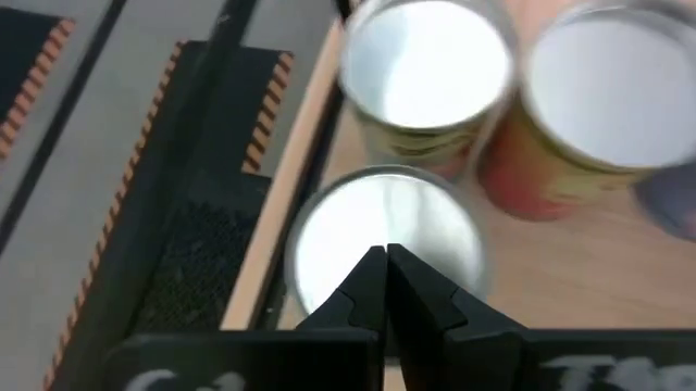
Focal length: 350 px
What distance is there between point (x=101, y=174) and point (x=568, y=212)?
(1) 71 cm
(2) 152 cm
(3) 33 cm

(2)

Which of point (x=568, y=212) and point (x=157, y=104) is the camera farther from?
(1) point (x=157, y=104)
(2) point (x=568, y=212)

(1)

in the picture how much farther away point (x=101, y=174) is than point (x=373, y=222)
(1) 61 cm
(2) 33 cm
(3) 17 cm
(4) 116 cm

(4)

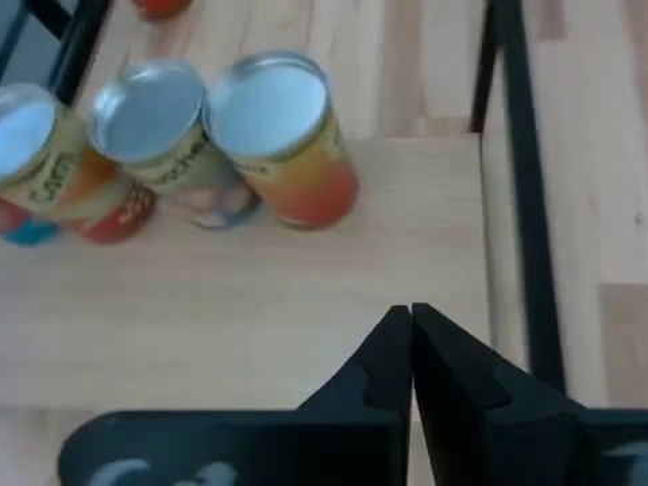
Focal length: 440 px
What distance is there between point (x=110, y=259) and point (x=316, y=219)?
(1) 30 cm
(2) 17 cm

(2)

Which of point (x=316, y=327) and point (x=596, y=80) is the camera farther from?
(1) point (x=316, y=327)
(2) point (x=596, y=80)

(2)

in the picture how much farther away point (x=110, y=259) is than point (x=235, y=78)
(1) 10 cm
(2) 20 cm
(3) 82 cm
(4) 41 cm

(1)

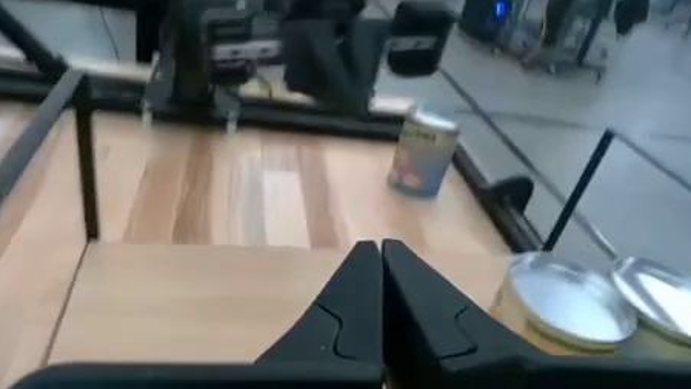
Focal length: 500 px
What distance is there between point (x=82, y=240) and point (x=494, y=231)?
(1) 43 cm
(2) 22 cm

(1)

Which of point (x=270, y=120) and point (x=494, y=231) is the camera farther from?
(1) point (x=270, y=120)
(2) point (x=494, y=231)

(1)

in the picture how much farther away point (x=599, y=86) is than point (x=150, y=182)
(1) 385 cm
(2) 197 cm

(1)

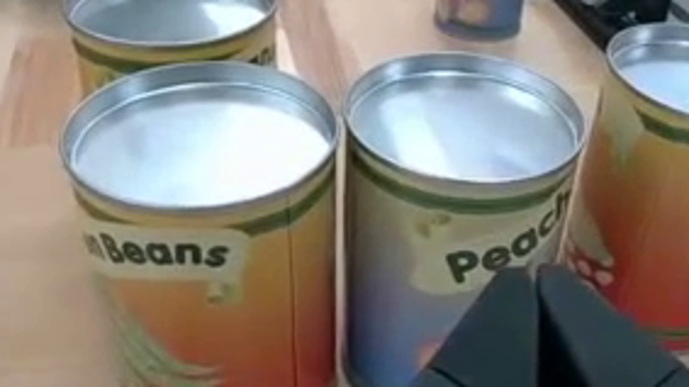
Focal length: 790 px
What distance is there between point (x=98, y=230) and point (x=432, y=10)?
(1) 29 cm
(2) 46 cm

(2)

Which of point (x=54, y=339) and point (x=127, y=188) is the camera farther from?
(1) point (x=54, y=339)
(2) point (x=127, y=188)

(1)

